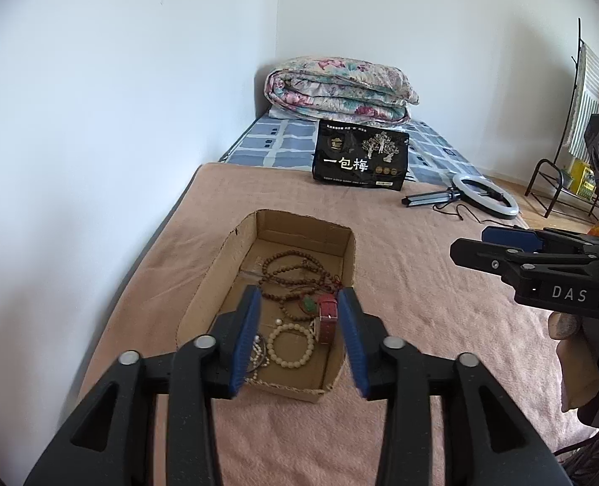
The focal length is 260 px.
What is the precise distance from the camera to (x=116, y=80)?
10.04 inches

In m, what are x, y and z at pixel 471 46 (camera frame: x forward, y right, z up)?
(1.078, 1.205, 1.330)

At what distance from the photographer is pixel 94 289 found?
287 mm

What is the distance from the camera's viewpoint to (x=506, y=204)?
2.122 feet

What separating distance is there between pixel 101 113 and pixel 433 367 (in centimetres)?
43.0

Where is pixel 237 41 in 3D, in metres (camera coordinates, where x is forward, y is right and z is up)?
(0.679, -0.219, 0.701)

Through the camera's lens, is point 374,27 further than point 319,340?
Yes

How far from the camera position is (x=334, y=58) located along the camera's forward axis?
0.99 meters

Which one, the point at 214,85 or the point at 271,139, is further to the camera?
the point at 271,139

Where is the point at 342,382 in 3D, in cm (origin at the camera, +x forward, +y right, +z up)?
(27.5, 5.2, -16.9)

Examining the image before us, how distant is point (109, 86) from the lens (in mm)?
245

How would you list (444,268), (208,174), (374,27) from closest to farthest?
(444,268) < (208,174) < (374,27)

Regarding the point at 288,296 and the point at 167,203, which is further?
the point at 167,203

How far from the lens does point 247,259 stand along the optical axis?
0.41 m

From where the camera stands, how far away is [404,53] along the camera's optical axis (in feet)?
4.02

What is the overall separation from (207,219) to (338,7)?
1555 millimetres

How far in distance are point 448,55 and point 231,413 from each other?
202.2 centimetres

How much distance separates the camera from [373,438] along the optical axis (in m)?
0.22

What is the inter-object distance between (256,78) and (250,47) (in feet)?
0.63

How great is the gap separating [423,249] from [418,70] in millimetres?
1503

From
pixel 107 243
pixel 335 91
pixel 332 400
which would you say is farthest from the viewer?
pixel 335 91

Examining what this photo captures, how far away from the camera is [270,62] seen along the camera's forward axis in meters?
1.22

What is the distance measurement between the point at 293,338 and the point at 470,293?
0.32 meters
